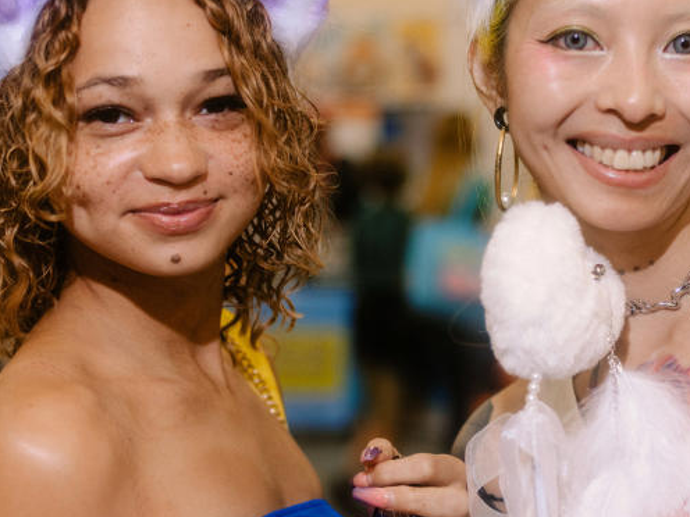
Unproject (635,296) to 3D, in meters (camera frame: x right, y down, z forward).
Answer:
(0.36, 0.05, 1.48)

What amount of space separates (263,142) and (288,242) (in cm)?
31

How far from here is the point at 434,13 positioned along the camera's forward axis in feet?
13.8

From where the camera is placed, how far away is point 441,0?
4.97 m

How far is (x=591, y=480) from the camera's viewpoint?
136 centimetres

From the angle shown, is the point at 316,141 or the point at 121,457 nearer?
the point at 121,457

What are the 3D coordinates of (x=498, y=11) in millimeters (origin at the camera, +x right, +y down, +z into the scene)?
(191, -308, 1461)

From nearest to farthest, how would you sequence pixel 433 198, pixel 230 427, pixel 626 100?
1. pixel 626 100
2. pixel 230 427
3. pixel 433 198

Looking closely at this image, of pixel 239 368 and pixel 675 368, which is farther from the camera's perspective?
pixel 239 368

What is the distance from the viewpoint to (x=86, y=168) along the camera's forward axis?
144 centimetres

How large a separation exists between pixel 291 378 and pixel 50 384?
10.5 feet

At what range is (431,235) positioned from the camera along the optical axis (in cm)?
427

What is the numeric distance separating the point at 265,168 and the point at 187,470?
15.0 inches

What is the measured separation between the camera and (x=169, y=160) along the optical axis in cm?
141

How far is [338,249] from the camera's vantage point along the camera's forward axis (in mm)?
4500

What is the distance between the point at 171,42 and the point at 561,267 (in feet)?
1.79

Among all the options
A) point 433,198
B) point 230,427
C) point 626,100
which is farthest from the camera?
point 433,198

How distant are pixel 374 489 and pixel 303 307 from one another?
307 cm

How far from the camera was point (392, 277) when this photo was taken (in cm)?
444

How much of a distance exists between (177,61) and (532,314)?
527mm

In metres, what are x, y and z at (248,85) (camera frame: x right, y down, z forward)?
(-0.12, -0.22, 1.48)

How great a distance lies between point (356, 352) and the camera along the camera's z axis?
14.7 feet
